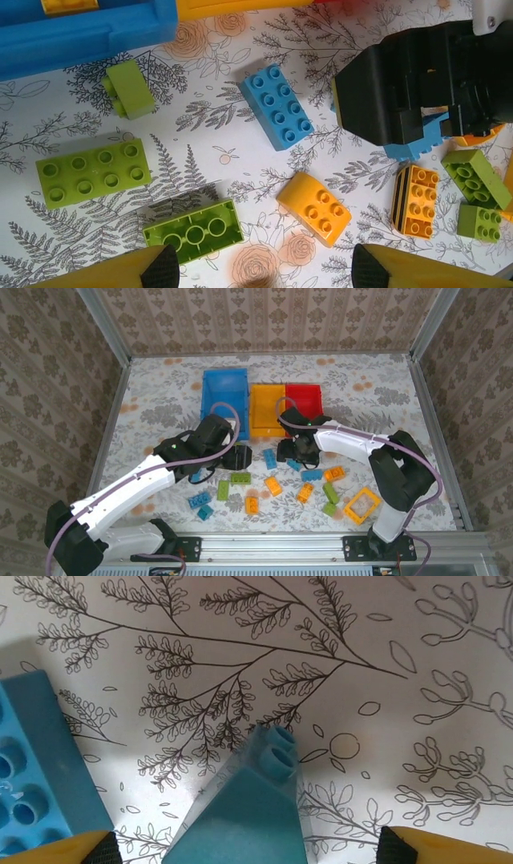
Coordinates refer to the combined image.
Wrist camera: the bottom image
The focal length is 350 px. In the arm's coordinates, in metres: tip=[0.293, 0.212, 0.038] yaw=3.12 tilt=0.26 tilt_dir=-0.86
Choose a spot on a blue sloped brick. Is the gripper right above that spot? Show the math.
Blue sloped brick: pixel (242, 837)
Spot straight below the gripper: (248, 845)
Gap right in the picture ≈ -0.001 m
Gap up in the picture ≈ 0.007 m
Picture right, in the arm's axes = (cos(yaw), sin(yaw)) = (cos(3.12), sin(3.12)) = (-1.000, 0.022)
Picture up, in the arm's axes = (-sin(yaw), cos(yaw)) = (-0.022, -1.000)
Move = gap right * picture right + gap up * picture up = -0.001 * (-1.000, 0.022) + 0.007 * (-0.022, -1.000) = (0.001, -0.007) m
Goal = tip + move = (0.293, 0.212) + (0.001, -0.007) = (0.294, 0.205) m
Distance to move = sqrt(0.001^2 + (-0.007)^2) = 0.007 m
Lined up (within 0.02 m)? 0.007 < 0.02, so yes
